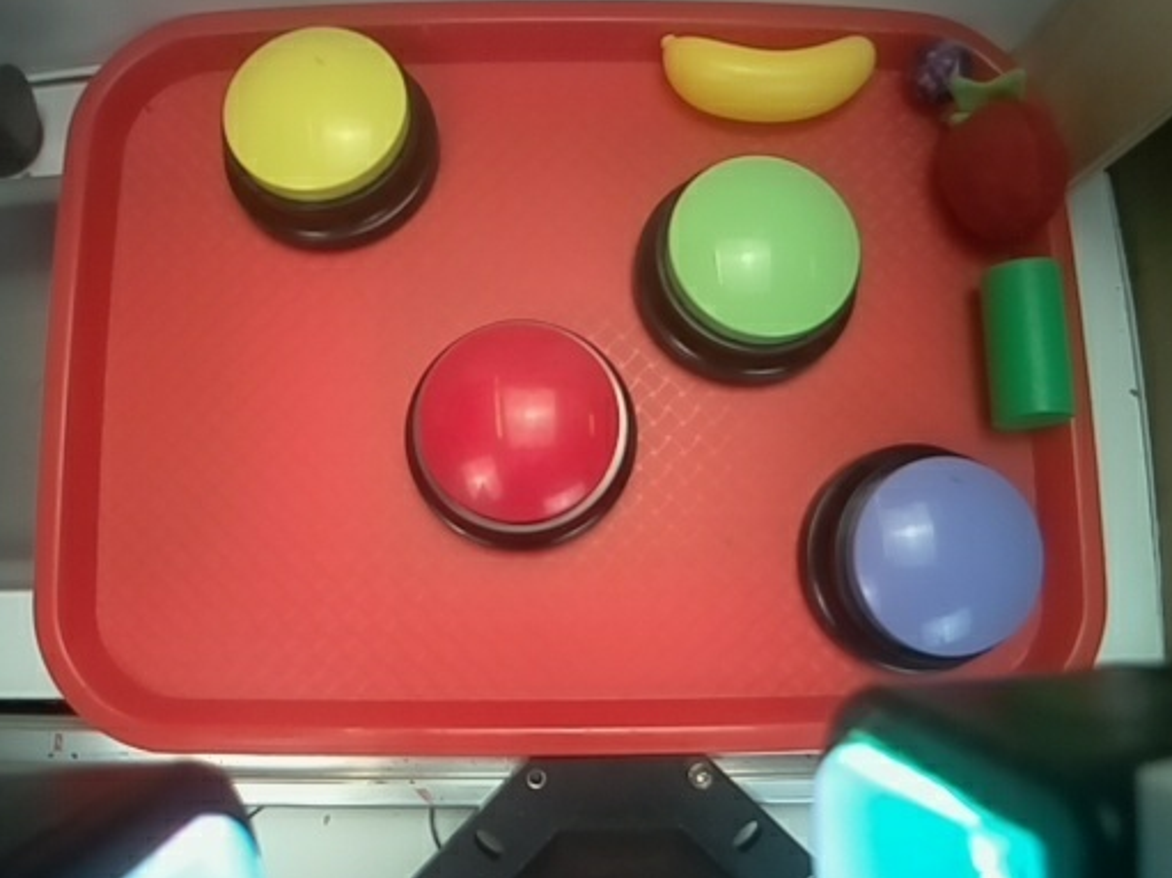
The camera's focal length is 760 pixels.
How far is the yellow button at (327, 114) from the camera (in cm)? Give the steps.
True span ≈ 7.0 cm
Edges: (223, 114), (407, 114)
Span in the image = 407 - 223 = 184 px
Distance = focal length × true span / span in the image = 760 × 7.0 / 184 = 28.9 cm
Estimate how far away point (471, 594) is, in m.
0.293
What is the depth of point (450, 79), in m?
0.313
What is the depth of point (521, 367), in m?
0.264
